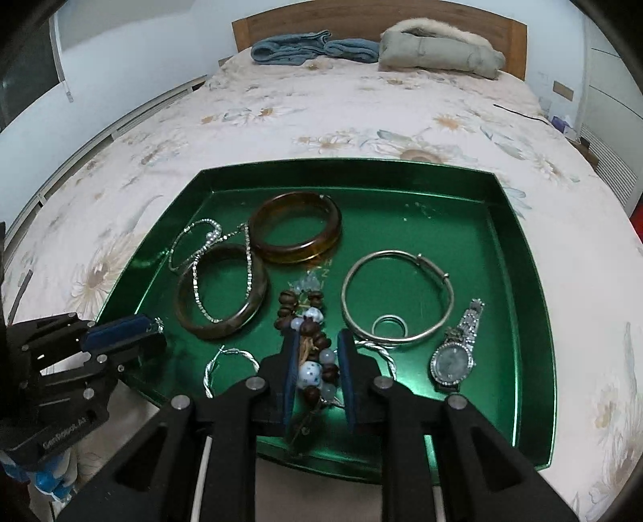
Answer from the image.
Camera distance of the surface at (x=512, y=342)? 11.2 centimetres
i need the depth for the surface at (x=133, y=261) 16.9 centimetres
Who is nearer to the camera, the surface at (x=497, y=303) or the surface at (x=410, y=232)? the surface at (x=497, y=303)
